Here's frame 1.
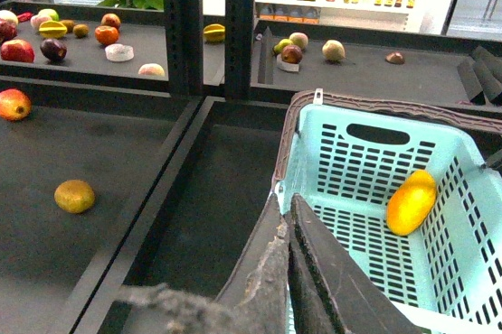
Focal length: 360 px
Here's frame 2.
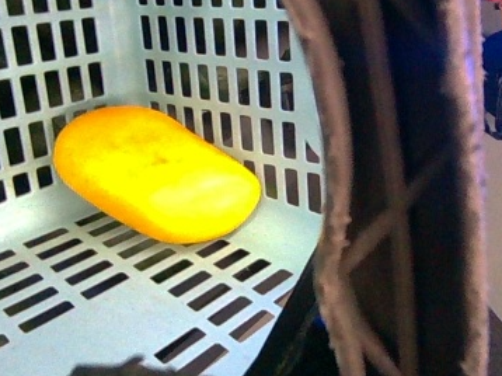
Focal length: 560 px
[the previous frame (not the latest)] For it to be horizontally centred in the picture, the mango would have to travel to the left.
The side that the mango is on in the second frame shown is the left.
